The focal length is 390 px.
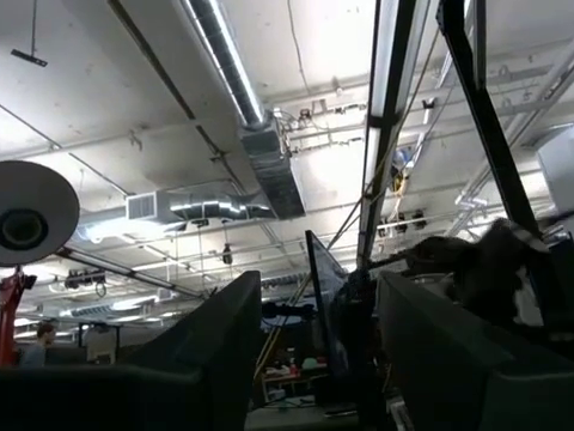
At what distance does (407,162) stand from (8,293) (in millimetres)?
3651

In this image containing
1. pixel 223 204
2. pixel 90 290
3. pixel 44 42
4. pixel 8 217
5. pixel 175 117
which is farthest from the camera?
pixel 90 290

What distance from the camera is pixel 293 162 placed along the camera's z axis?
3452 mm

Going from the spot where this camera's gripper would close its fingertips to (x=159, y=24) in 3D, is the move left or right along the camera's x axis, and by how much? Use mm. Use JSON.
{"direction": "left", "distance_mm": 712}

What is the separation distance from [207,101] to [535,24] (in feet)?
7.263

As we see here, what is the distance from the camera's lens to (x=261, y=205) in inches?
147.68

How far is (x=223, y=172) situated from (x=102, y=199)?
1.211 m

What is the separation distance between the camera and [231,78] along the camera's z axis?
2093 millimetres

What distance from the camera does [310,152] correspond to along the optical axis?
10.982ft

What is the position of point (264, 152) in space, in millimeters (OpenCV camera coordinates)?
(-162, -455, 2816)

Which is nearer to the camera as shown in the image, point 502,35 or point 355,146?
point 502,35

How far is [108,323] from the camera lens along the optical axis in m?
4.818

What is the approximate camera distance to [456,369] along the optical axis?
0.066m

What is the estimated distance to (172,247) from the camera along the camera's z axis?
487.2cm

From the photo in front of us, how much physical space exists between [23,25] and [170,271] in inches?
141.47

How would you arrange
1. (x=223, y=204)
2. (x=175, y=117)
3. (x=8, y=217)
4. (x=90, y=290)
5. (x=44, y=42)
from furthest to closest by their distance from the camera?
(x=90, y=290), (x=223, y=204), (x=175, y=117), (x=44, y=42), (x=8, y=217)

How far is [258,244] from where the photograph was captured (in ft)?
16.920

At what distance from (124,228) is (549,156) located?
13.349ft

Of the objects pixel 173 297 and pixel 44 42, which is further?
pixel 173 297

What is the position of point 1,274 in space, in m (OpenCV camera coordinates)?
(-0.372, 0.077, 0.496)

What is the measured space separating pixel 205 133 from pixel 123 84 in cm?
72.2

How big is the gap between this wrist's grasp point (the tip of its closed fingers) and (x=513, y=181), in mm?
750

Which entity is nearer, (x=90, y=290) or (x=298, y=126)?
(x=298, y=126)

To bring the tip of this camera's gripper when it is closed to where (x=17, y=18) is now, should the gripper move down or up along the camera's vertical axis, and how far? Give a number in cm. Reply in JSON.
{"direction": "up", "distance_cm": 103.8}

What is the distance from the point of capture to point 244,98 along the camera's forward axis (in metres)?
2.281

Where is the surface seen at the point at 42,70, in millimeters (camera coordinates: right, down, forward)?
(-1463, -868, 2289)

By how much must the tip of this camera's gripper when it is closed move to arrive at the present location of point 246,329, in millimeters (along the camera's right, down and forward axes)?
(-18, 4, -27)
